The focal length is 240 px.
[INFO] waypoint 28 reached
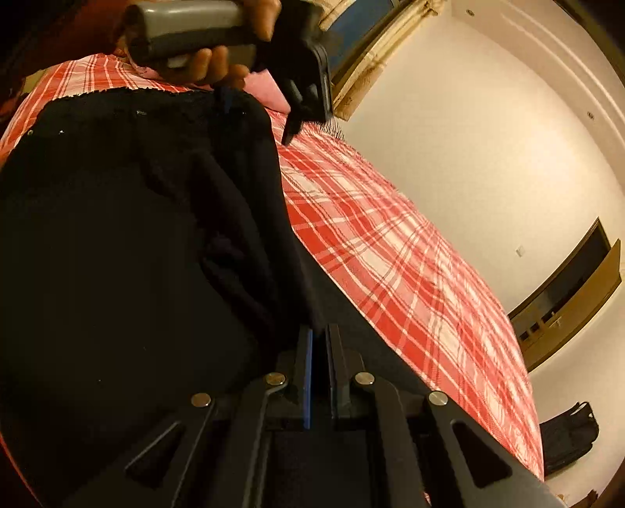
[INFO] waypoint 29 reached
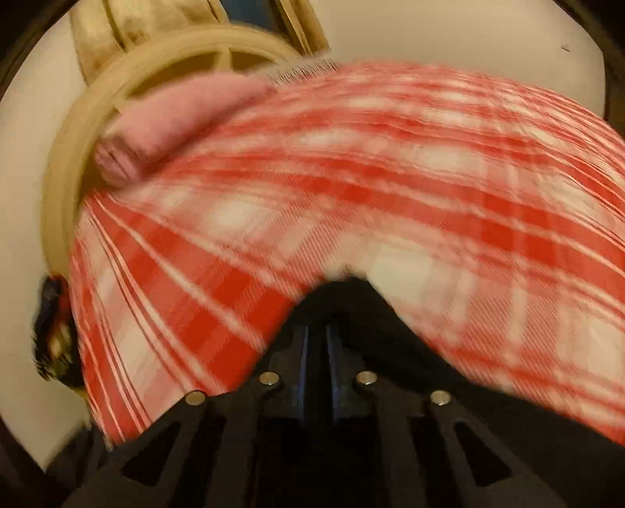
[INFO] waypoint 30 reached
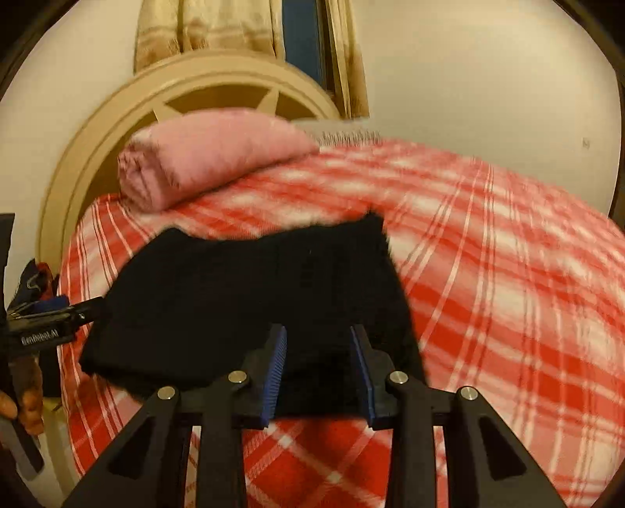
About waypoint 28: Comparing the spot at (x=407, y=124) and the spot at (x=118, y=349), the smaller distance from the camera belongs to the spot at (x=118, y=349).
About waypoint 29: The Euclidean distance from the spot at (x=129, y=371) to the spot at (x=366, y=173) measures 278 mm.
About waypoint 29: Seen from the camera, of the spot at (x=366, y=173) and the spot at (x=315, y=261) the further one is the spot at (x=366, y=173).
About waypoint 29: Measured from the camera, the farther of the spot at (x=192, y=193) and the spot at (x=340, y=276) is the spot at (x=192, y=193).
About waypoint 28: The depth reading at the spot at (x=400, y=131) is 1726 mm.
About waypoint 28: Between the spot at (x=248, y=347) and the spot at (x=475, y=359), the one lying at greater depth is the spot at (x=475, y=359).
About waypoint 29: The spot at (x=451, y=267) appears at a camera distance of 131 mm.
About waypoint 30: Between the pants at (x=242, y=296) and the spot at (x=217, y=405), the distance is 126 mm.
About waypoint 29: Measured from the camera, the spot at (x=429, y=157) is 211 mm away.
